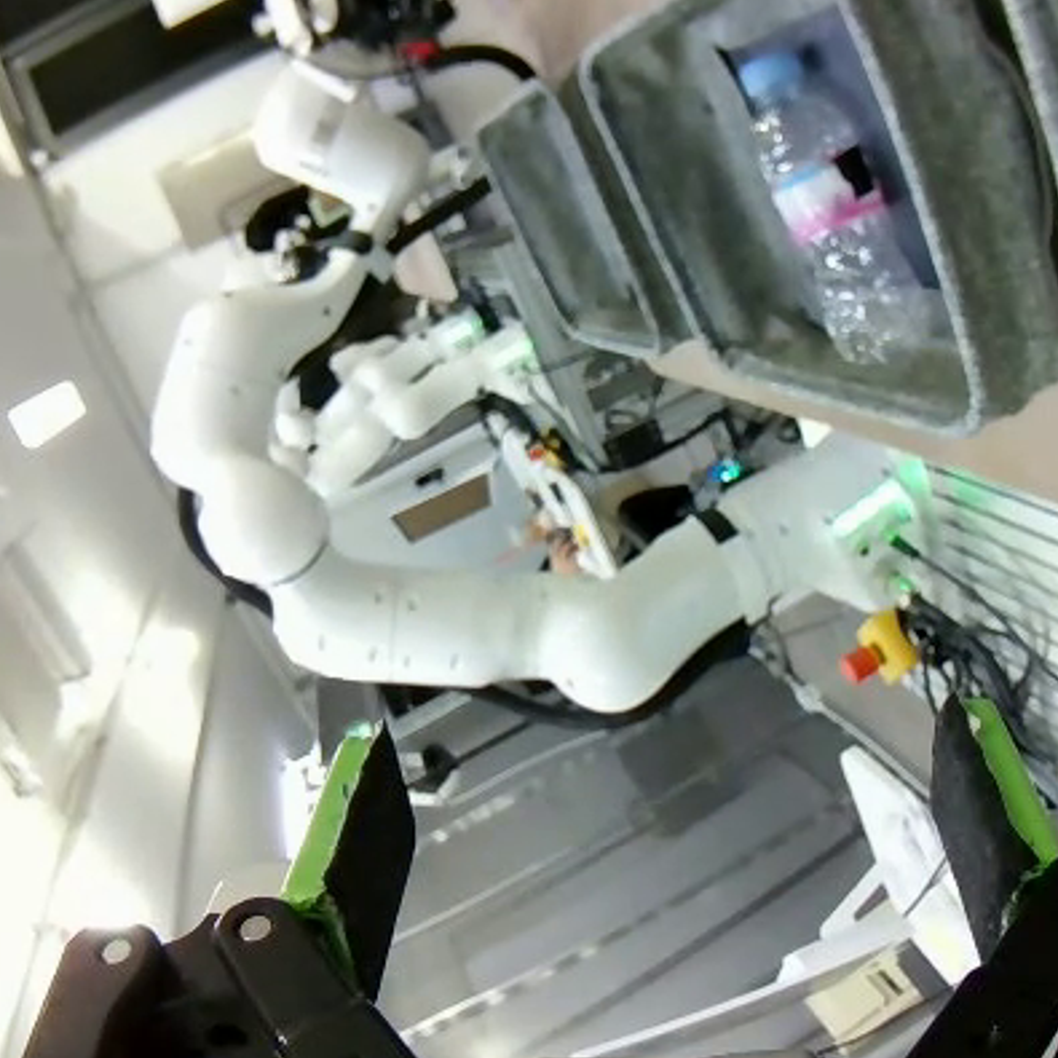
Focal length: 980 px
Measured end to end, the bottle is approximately 17.3 cm.
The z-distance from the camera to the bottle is 48.3 cm.
